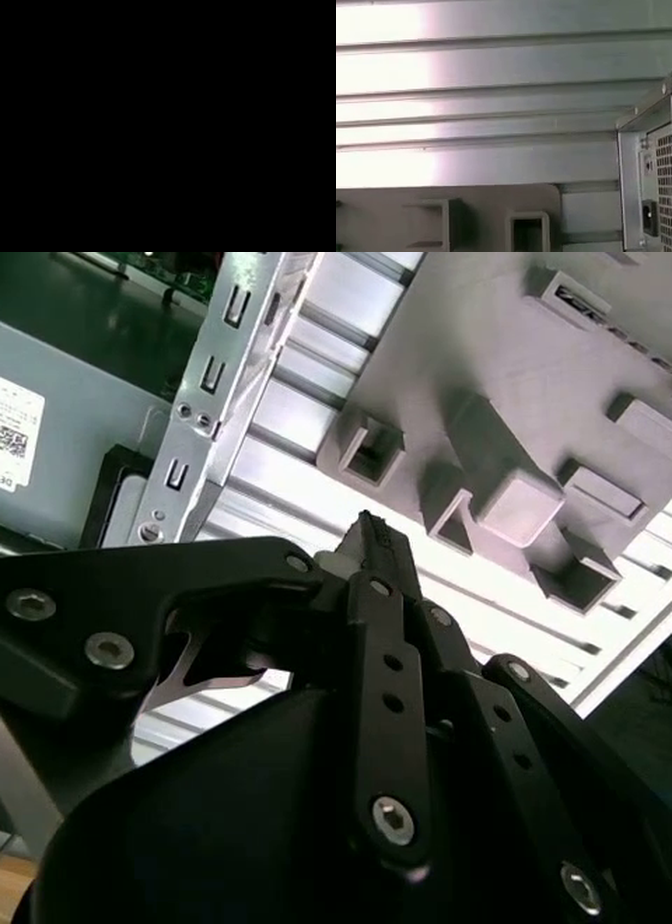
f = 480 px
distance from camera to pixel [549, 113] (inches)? About 14.8 in.
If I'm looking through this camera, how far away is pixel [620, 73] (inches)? About 14.8 in.
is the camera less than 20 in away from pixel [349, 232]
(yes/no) Yes.
